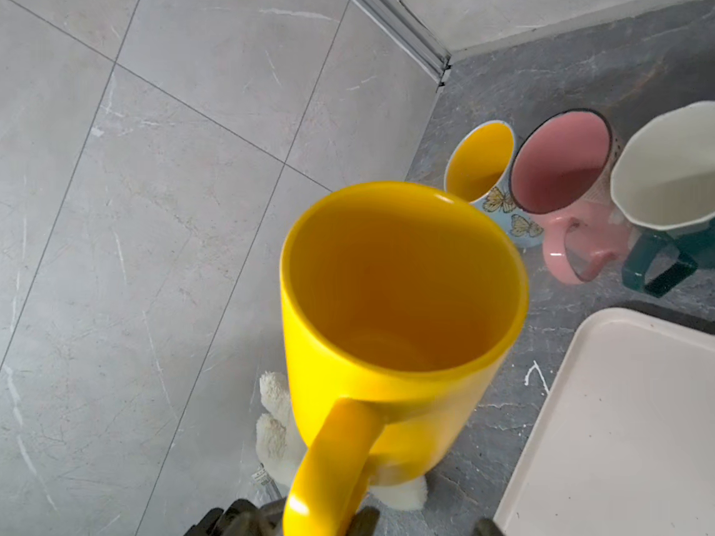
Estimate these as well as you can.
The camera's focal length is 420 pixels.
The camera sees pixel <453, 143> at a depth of 65 cm.
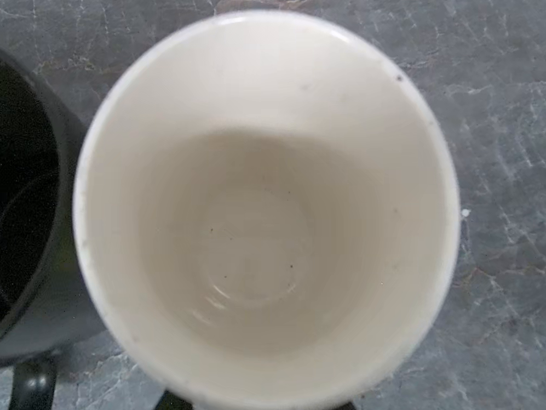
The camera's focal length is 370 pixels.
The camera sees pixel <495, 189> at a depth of 20 cm.
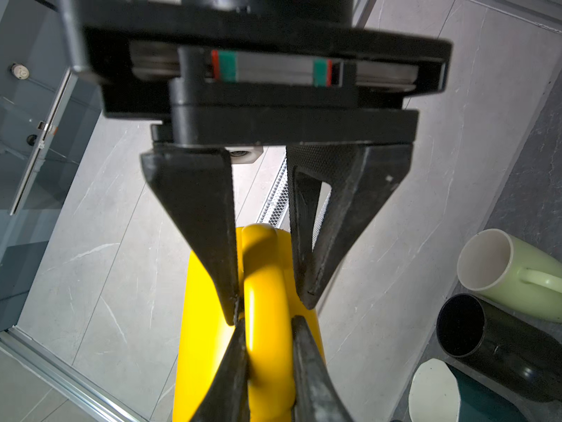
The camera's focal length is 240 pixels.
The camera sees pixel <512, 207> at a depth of 44 cm.
